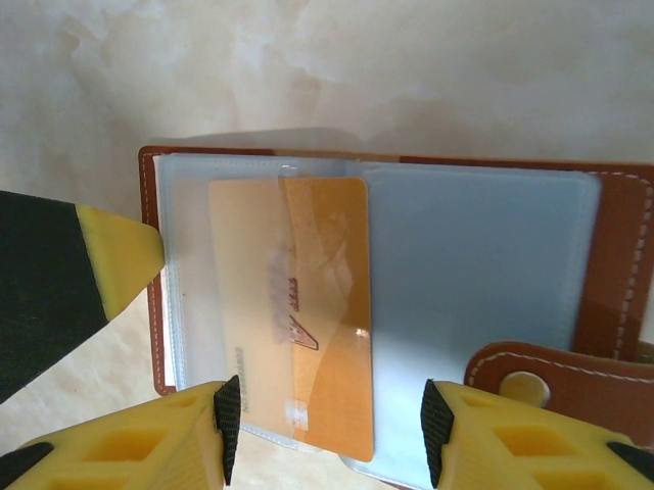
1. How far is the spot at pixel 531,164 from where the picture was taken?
10.1 centimetres.
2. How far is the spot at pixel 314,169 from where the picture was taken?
11.5 centimetres.
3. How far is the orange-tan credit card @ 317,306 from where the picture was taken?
11.9 centimetres.
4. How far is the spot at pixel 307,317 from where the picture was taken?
12.1 centimetres.
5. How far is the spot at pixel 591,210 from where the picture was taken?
9.0 centimetres.
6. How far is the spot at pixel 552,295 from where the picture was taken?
9.5 centimetres.
